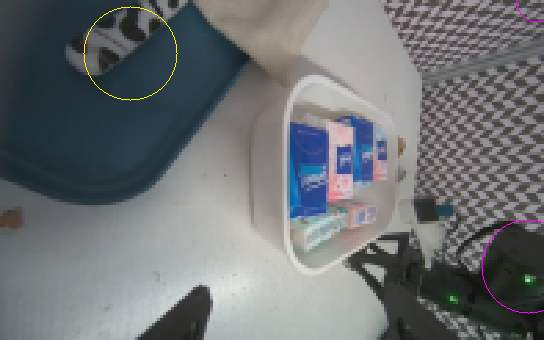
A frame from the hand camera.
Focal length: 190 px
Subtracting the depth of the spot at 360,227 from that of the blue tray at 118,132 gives -158 millimetres.
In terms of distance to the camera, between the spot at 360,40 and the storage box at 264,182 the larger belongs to the spot at 360,40.
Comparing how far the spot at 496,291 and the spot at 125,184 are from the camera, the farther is the spot at 496,291.
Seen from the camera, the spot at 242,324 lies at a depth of 200 millimetres.
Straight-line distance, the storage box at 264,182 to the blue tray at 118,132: 105 millimetres.
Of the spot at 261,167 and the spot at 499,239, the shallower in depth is the spot at 261,167.
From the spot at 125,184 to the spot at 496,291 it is 371 millimetres.
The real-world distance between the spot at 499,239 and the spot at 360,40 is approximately 345 millimetres.
